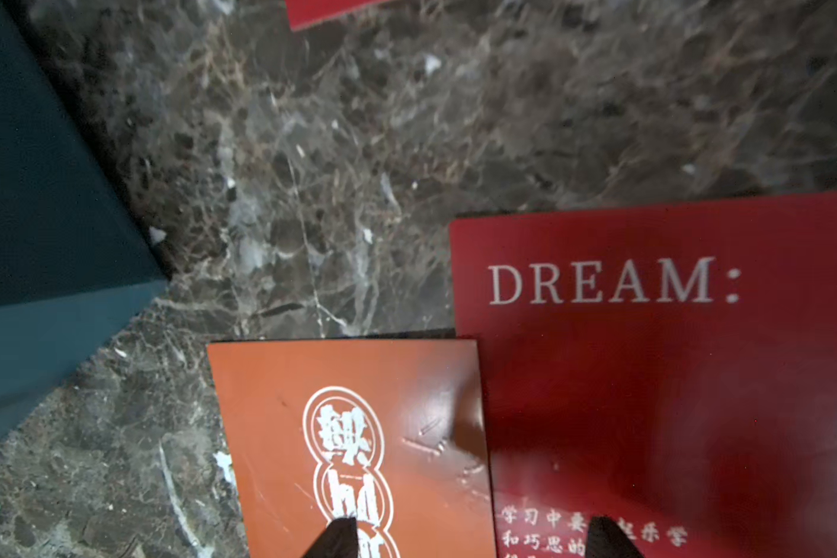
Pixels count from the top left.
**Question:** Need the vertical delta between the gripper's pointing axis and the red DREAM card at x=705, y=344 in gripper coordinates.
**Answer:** up: 39 millimetres

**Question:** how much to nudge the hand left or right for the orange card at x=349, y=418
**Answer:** left: 38 millimetres

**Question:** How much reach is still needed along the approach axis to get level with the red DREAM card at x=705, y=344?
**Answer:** about 18 millimetres

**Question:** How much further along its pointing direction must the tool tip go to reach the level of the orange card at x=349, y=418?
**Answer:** about 36 millimetres

